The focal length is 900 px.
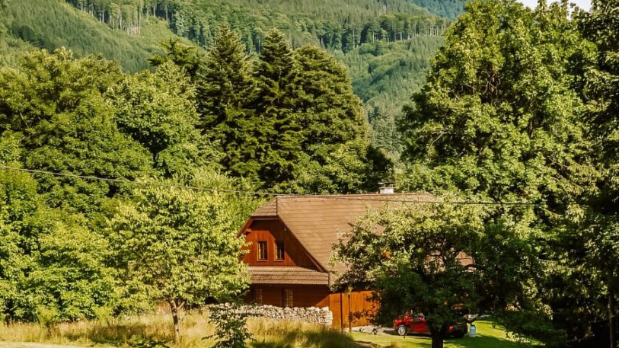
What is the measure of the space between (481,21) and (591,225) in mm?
24981

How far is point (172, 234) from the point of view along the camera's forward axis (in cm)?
3677

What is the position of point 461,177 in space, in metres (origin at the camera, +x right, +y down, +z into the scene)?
(7.24, 0.20, 43.99)

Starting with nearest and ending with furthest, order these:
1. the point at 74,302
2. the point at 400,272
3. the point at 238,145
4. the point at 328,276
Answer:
the point at 400,272 < the point at 74,302 < the point at 328,276 < the point at 238,145

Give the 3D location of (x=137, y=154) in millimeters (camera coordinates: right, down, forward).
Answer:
(-11951, -1339, 61580)

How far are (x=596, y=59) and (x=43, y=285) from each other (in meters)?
27.5

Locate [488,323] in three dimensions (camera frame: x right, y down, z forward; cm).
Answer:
(1174, 987, 6055)

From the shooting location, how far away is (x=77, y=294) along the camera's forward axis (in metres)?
41.1

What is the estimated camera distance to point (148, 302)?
120 feet

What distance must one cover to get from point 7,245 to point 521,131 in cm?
2716

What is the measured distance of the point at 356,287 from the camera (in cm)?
3591

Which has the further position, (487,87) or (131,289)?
(487,87)

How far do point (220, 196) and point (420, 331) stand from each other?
1331 centimetres

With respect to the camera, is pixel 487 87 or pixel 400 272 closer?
pixel 400 272

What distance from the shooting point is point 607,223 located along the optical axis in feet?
80.4

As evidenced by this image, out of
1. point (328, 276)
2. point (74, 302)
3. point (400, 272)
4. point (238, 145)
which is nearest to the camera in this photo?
point (400, 272)

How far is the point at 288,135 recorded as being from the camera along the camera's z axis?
71648 mm

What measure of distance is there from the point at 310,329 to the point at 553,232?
36.8 feet

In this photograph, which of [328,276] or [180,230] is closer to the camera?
[180,230]

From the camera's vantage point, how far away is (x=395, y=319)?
33.5 m

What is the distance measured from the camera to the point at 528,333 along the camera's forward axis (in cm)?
3302

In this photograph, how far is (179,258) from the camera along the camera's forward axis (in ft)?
121

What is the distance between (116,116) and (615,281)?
45.8 meters
